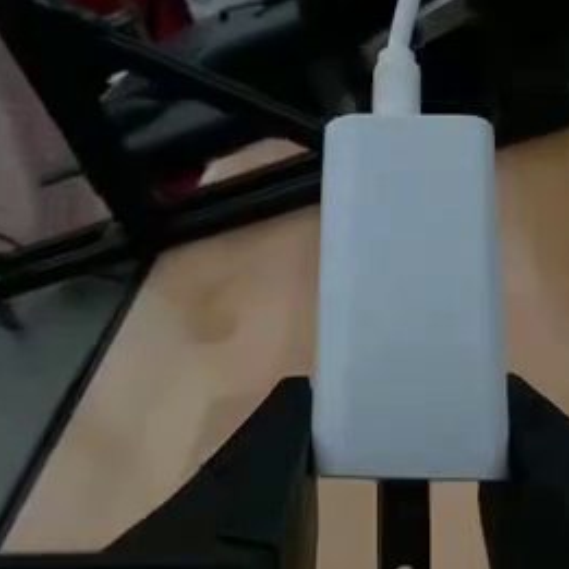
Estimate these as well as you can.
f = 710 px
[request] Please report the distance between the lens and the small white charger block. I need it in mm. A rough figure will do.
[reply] 83
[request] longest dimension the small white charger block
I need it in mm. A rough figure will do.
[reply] 45
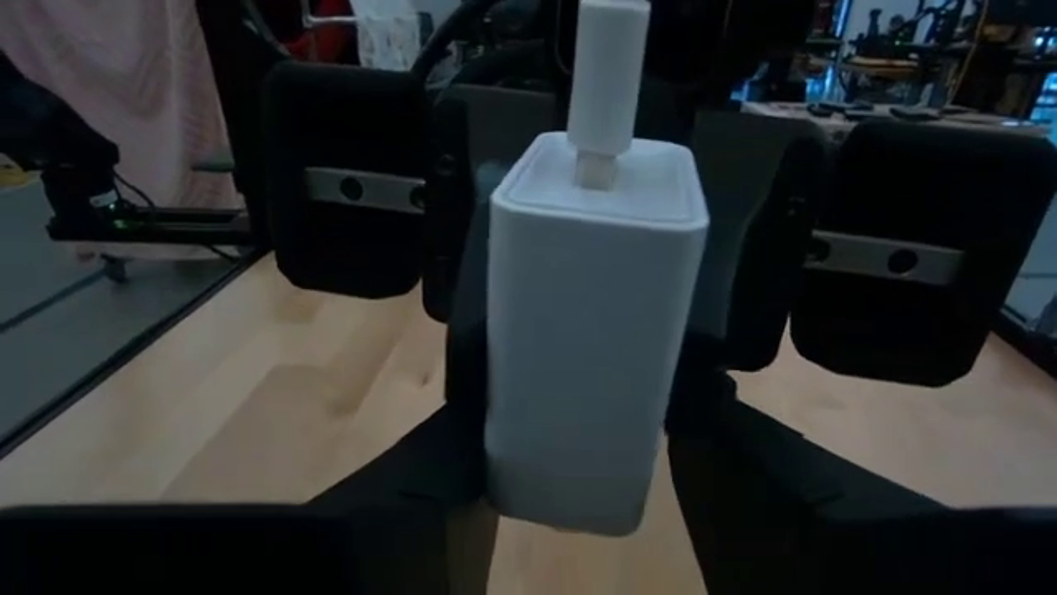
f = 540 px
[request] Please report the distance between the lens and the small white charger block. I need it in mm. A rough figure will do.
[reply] 65
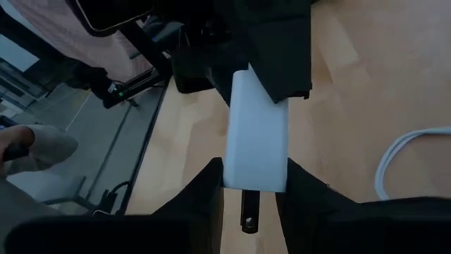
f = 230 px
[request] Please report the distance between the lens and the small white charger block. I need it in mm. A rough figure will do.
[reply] 82
